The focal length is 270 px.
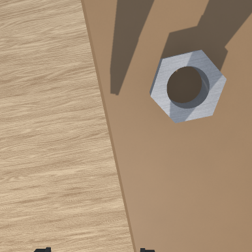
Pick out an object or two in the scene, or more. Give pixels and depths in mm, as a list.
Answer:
- nut (206, 93): 135 mm

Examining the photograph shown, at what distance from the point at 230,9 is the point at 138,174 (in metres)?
0.102

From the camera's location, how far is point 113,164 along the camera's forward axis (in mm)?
988

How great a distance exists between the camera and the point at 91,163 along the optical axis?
99.2 centimetres

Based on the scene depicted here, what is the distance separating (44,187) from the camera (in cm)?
102.5

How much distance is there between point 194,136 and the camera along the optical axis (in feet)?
0.505

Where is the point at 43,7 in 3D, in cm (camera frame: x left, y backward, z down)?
(26.5, -86.7, -38.0)

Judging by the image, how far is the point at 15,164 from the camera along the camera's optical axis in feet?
3.309

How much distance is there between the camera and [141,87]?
14.8 centimetres

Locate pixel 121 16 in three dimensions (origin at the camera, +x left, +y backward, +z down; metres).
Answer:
(0.002, -0.140, -0.057)

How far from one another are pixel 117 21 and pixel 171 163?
84 millimetres

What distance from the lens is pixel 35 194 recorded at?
1.036 meters

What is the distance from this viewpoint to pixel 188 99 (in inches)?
5.85
